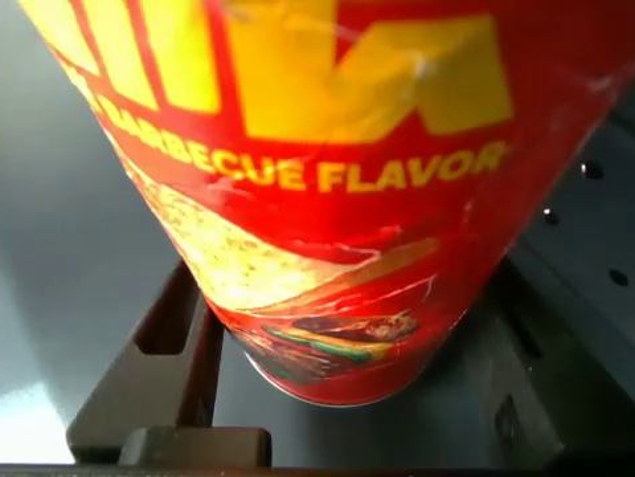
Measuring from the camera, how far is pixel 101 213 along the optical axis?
0.544ft

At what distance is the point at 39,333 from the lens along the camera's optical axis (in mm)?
153

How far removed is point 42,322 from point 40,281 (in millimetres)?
17

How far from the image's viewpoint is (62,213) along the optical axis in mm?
169

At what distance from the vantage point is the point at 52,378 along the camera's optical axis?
0.146m

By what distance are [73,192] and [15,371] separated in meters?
0.070

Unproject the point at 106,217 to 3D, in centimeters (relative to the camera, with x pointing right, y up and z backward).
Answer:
(-8.2, 0.8, -16.5)

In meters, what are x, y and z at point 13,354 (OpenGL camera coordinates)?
(-0.108, -0.041, -0.150)

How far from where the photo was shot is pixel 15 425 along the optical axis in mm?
139

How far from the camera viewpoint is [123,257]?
158mm

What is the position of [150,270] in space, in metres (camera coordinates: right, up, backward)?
(-0.060, -0.012, -0.154)

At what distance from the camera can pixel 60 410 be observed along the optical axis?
0.141 m

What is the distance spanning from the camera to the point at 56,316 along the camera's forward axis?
0.155 metres

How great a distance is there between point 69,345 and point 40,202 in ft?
0.208

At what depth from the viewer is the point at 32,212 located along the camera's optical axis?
0.566 ft

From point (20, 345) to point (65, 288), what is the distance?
2.4 cm
